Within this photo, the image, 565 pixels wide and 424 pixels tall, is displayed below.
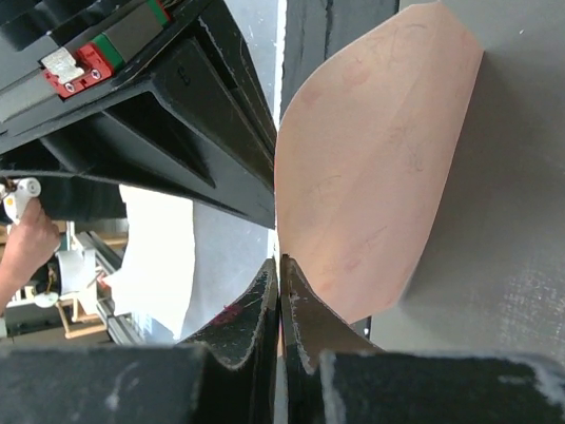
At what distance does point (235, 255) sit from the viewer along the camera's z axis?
17.27 inches

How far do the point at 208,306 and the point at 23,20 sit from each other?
439 millimetres

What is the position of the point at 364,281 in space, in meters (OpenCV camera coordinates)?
(0.042, 0.035, 0.210)

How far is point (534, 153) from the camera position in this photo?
0.639 feet

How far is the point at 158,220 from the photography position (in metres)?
0.602

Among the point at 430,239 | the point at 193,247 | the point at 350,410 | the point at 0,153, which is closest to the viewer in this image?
the point at 350,410

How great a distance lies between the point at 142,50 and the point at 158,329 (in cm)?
63.2

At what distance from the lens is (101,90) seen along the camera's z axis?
0.326 feet

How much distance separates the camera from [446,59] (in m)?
0.181

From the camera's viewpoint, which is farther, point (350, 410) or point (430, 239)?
point (430, 239)

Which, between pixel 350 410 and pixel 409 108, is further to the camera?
pixel 409 108

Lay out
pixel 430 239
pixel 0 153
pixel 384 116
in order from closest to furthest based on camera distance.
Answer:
pixel 0 153 → pixel 384 116 → pixel 430 239

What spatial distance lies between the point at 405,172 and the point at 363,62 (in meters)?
0.060

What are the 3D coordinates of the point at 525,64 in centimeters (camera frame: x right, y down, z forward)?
(11.8, -7.1, 19.6)

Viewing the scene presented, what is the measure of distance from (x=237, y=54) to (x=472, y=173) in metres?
0.150

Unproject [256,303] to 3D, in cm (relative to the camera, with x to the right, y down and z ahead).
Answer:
(-0.7, 2.4, 10.7)

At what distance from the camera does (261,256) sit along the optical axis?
396 mm

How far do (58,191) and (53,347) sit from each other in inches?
37.67

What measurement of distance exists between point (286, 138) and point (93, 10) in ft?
0.219

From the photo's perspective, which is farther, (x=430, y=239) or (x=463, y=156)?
(x=430, y=239)

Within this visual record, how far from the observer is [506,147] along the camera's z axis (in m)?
0.206

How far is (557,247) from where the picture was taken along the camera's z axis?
0.622 ft

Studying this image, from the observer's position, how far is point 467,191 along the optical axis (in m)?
0.225
